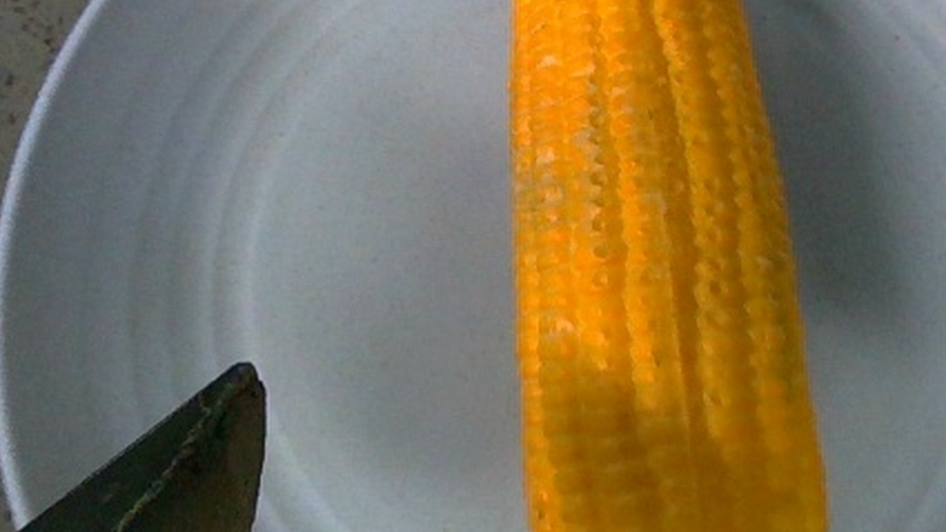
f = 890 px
Query: If I push the corn from its right side, will it move toward the centre or away from the centre of the photo?
Result: toward the centre
Query: If the plate at 259,176 were knocked straight sideways toward the closer of the photo's left and right edges, which edge would it head for, right or left?
Result: left
